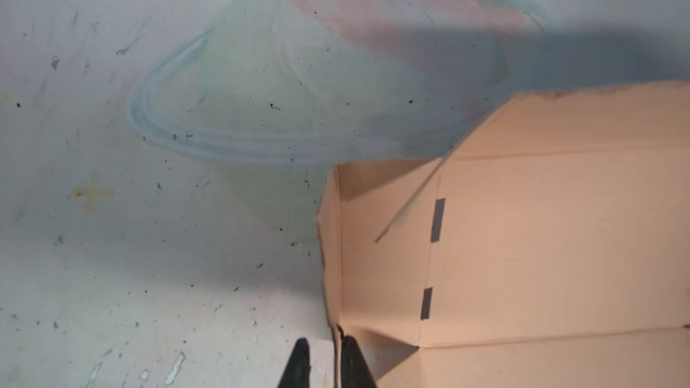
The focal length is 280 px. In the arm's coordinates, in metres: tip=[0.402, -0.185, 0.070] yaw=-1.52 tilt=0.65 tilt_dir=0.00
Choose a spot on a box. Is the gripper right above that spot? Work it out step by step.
Box: at (532, 255)
Spot straight below the gripper: (315, 308)
Gap right in the image ~ 0.112 m
Gap up in the image ~ 0.027 m
Image right, in the arm's axes = (cos(yaw), sin(yaw)) = (cos(-1.52), sin(-1.52)) = (0.051, -0.999)
Image up, in the arm's axes = (-sin(yaw), cos(yaw)) = (0.999, 0.051)
Move = gap right * image right + gap up * image up = 0.112 * (0.051, -0.999) + 0.027 * (0.999, 0.051) = (0.033, -0.111) m
New position = tip + move = (0.402, -0.185) + (0.033, -0.111) = (0.435, -0.296) m
Length of the move = sqrt(0.033**2 + (-0.111)**2) = 0.116 m
Lined up (within 0.02 m)? 0.116 >= 0.02, so no
